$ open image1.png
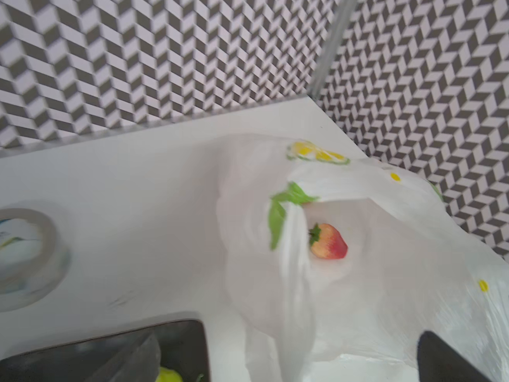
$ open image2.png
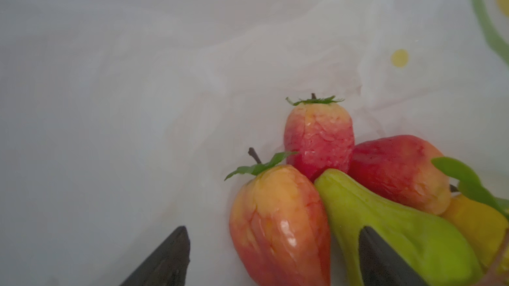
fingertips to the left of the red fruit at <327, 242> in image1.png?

Yes

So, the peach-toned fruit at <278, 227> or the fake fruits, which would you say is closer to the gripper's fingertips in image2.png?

The peach-toned fruit

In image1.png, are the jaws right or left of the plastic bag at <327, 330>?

Left

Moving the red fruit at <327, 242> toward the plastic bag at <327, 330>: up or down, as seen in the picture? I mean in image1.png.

Down

